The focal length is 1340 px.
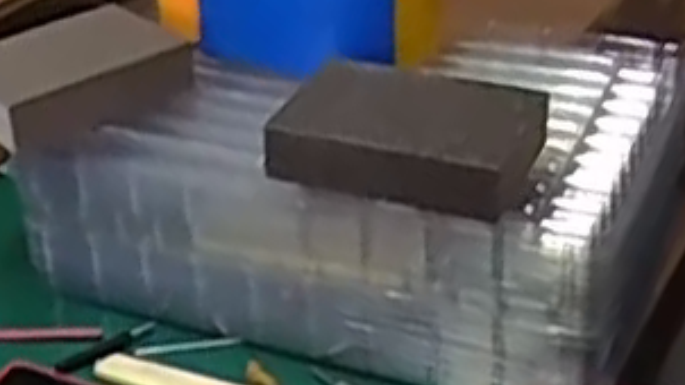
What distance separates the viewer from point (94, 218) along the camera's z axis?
0.612m

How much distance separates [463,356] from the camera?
0.571 meters

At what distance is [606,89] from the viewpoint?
63.4 centimetres

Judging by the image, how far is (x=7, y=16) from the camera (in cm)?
122.1

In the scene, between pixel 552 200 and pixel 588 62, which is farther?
pixel 588 62

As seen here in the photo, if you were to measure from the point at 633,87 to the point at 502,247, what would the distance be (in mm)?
147

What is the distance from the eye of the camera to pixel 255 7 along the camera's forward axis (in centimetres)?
63.8

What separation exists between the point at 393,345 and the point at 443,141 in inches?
4.20

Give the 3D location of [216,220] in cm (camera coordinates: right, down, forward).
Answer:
(-5.5, 1.2, 58.1)

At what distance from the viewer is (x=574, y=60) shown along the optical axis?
2.152 feet

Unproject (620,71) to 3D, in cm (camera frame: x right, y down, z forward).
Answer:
(13.2, -5.8, 64.8)

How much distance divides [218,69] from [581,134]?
17.7cm

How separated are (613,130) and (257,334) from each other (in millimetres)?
185

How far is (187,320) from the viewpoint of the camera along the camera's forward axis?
0.626m

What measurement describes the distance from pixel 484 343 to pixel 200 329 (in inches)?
5.50

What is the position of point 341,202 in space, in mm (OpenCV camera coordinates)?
(-1, 4, 551)

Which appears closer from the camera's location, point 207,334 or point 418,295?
point 418,295

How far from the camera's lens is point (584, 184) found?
1.864 feet

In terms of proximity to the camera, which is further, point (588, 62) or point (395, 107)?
point (588, 62)

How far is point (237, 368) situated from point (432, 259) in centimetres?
10.9

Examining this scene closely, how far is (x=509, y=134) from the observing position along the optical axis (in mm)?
525
